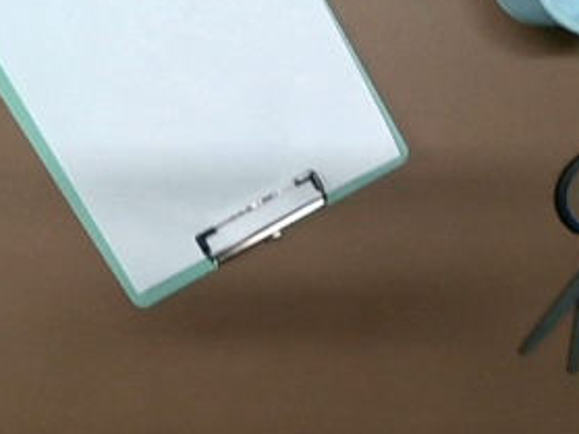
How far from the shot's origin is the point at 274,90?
541 millimetres

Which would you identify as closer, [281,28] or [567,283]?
[281,28]

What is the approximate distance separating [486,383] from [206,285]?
0.215 metres

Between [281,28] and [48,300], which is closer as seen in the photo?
[281,28]

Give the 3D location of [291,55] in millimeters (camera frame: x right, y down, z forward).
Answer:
(1, -108, 536)

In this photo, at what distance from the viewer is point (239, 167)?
552 mm

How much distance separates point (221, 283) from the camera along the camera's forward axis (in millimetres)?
572

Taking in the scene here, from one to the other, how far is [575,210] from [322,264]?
0.583ft

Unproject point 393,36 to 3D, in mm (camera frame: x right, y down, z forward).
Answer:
(68, -120, 536)

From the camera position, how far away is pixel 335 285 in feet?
1.879

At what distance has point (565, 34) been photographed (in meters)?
0.536

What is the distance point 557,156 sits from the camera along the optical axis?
1.818 feet

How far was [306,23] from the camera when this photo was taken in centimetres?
53.2

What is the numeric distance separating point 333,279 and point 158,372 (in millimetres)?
145

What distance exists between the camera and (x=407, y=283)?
1.879 feet

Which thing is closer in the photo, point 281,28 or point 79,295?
point 281,28

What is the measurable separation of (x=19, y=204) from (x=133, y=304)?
0.107m

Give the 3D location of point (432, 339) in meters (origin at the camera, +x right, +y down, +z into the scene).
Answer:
(0.102, 0.088, 0.582)

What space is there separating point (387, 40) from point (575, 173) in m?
0.157

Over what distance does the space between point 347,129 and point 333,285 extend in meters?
0.111

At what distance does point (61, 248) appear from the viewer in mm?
565
